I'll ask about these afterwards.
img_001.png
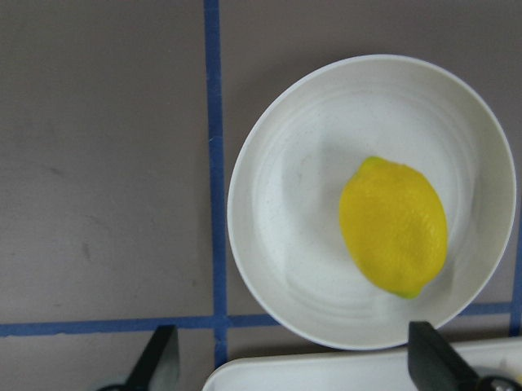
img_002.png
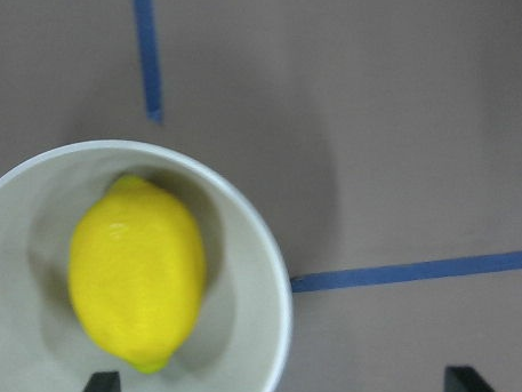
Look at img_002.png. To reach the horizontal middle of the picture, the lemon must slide right.
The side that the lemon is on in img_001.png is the right.
